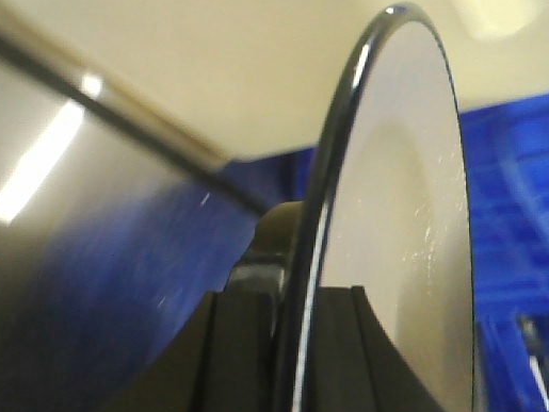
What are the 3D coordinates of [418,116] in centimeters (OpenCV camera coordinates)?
(4.9, -3.1, 18.0)

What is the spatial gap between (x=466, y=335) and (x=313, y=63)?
14.8 centimetres

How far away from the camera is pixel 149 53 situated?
9.75 inches

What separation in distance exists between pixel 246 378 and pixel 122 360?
210mm

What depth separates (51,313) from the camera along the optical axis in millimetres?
248

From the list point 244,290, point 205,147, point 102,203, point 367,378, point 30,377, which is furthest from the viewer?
point 205,147

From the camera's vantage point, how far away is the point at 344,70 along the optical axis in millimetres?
111

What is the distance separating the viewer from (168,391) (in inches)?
3.03

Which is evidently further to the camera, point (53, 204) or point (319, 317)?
point (53, 204)

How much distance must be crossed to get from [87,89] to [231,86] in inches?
2.97

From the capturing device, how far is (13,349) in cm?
23.0

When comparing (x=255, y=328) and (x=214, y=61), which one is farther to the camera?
(x=214, y=61)

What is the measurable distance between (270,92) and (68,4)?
0.098m

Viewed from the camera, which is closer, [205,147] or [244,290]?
[244,290]

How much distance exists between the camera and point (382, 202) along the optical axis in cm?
17.3

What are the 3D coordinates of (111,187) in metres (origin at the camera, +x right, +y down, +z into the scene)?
(-0.090, -0.010, 0.293)

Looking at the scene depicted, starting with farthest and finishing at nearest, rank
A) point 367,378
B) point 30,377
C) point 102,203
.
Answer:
1. point 102,203
2. point 30,377
3. point 367,378

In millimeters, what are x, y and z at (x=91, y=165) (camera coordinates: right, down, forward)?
(-99, -22, 285)

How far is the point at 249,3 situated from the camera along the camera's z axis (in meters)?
0.226

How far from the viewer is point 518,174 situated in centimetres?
34.5

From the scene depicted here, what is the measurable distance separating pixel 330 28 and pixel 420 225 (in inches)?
3.83

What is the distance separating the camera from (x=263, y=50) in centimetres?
24.0

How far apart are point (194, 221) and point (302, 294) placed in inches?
10.01
